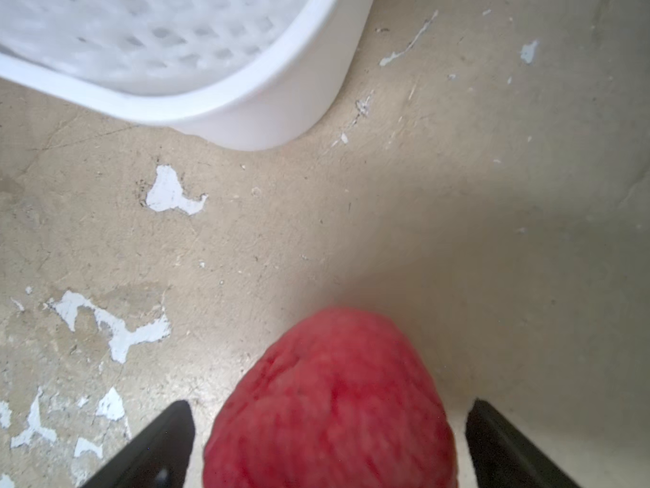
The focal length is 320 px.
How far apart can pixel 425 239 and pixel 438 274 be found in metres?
0.014

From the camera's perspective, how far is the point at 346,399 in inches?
2.92

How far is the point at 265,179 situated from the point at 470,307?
9.9 centimetres

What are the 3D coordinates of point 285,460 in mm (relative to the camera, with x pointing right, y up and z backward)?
(-8, -43, -70)

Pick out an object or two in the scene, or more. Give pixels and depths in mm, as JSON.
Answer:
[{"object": "bare red apple", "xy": [333, 437], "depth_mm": 70}]

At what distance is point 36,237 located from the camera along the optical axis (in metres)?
0.165

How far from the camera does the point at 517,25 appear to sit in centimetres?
12.6

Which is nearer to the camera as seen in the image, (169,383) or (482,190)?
(482,190)

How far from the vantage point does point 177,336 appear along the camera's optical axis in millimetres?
149

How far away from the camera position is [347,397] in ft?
0.245

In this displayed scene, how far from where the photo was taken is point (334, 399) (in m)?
0.075

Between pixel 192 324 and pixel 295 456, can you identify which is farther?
pixel 192 324

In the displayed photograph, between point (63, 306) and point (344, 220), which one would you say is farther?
point (63, 306)

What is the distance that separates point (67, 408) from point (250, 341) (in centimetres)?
10.0

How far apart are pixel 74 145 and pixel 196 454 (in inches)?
5.97

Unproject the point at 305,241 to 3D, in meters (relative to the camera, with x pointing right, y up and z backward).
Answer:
(-0.008, 0.001, -0.139)

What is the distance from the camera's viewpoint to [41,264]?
0.537 ft

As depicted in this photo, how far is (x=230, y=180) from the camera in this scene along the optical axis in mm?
146
